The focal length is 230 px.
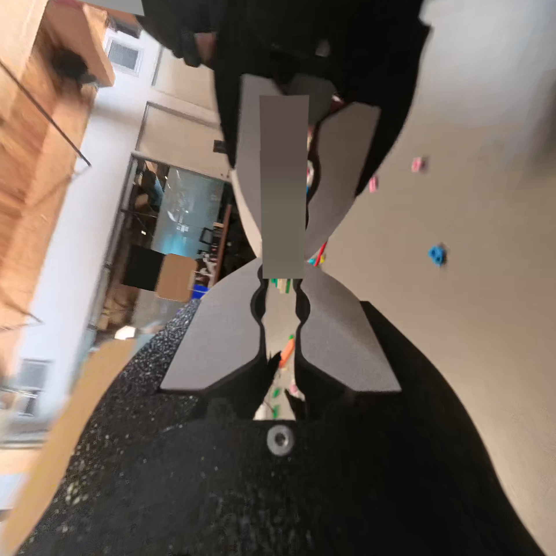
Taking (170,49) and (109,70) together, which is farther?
(109,70)

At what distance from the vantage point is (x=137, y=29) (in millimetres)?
3807

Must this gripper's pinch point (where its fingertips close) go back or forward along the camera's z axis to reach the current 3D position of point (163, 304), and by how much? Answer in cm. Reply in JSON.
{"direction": "forward", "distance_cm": 363.4}

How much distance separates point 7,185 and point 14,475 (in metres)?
3.509

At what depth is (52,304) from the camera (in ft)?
10.721

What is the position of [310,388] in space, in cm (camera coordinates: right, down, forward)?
(1.0, 3.4, 7.2)

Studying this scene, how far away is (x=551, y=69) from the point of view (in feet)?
0.414

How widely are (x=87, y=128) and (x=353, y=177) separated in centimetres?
508.5

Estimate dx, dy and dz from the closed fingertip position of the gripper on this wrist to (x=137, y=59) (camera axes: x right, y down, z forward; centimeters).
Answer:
(-234.1, -363.2, 373.9)

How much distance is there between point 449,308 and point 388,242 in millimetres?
87

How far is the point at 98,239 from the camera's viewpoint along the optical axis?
352.4cm

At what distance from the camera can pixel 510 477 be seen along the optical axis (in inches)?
4.40

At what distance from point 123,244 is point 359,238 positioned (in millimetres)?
4319

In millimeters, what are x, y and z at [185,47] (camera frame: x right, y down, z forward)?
(-504, -1259, 1274)

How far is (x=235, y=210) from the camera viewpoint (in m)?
4.262

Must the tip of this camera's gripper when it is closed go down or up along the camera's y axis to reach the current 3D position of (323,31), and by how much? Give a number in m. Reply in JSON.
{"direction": "up", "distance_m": 0.092}

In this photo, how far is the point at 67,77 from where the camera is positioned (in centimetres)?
329.3

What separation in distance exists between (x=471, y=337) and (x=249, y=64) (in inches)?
7.35

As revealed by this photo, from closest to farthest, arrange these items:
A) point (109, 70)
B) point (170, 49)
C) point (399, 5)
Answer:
point (399, 5)
point (170, 49)
point (109, 70)

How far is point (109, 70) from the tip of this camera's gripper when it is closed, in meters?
5.326

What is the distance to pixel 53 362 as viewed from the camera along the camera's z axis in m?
3.218

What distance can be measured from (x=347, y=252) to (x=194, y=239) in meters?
4.082

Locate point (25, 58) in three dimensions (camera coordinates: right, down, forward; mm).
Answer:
(-2578, -2246, 2385)

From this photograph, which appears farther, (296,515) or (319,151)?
(319,151)

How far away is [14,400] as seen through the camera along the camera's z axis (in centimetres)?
294.3

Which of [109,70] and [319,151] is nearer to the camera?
[319,151]

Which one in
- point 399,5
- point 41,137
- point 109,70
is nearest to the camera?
point 399,5
